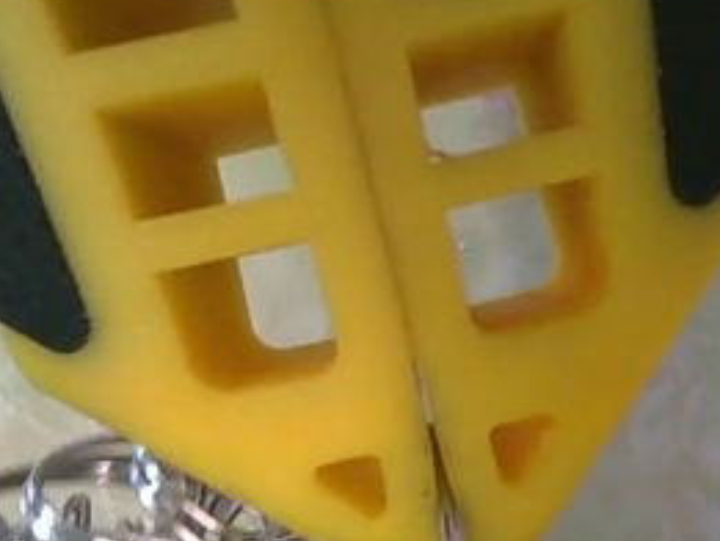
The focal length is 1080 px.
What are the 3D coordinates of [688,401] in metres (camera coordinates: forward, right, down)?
(0.276, 0.086, 0.034)

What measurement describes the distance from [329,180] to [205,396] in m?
0.02

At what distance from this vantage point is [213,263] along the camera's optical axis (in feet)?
0.26

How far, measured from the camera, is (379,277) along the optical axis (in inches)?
2.81

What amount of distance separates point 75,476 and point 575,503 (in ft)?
0.39

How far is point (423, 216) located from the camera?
0.231ft

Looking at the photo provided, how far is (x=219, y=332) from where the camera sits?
0.08 m

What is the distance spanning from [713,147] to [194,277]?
36 mm

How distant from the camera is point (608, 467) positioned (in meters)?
0.27

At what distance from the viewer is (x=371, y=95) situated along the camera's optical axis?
6.7 cm

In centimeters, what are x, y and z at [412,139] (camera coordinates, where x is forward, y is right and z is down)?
(6.8, 0.3, -0.8)

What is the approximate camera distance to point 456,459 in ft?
0.26

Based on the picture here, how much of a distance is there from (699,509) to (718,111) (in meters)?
0.22

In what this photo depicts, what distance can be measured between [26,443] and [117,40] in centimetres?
20.5

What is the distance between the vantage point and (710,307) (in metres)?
0.28

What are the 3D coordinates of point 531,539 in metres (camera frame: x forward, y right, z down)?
(0.082, 0.013, 0.021)

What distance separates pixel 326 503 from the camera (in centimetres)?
7.8
